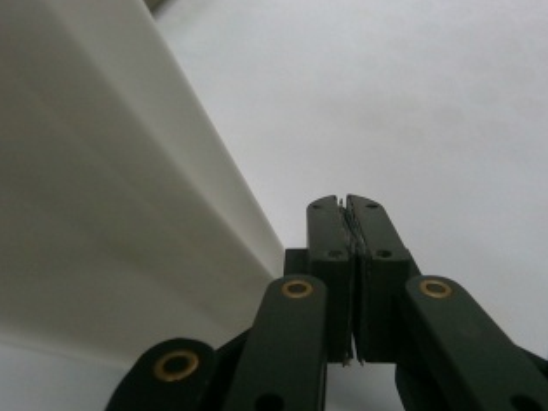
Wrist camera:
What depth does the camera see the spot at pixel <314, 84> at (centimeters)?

About 16.8 cm

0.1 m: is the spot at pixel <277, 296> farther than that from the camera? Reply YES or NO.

NO

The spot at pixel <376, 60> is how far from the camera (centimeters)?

About 16.7 cm

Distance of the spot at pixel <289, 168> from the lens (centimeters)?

About 14.9 cm

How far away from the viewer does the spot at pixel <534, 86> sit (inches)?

About 5.5 in

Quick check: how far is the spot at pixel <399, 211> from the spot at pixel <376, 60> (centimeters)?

About 7.8 cm

